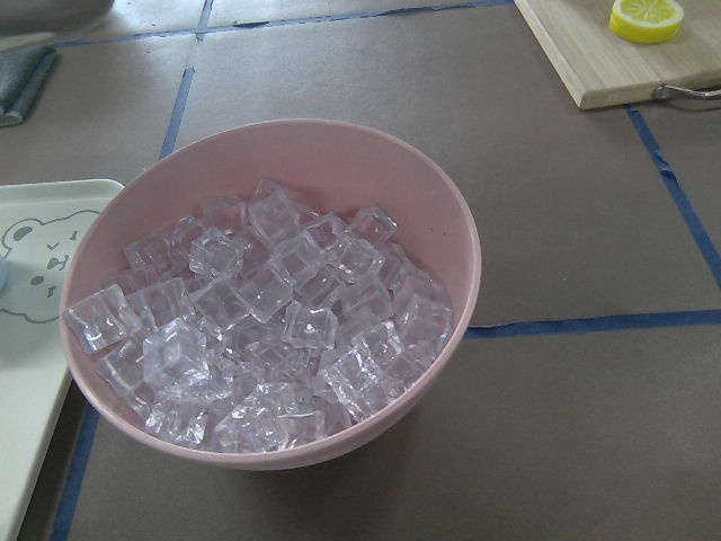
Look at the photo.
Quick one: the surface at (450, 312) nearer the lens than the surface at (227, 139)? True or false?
True
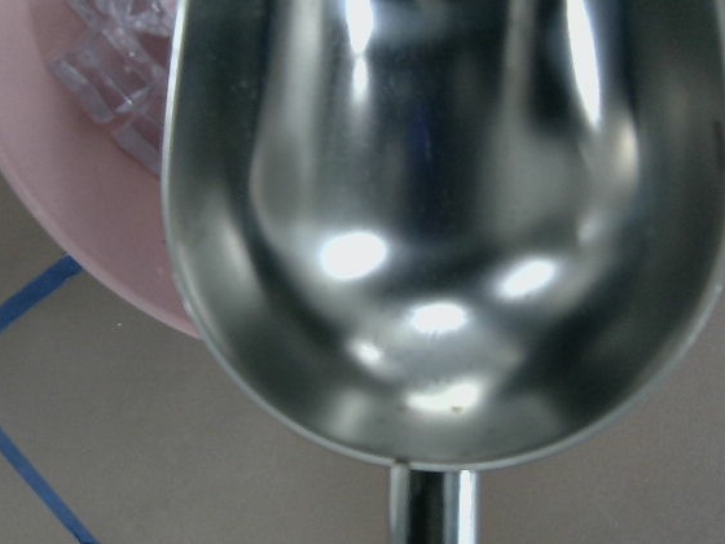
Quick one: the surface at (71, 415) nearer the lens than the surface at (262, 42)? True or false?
False
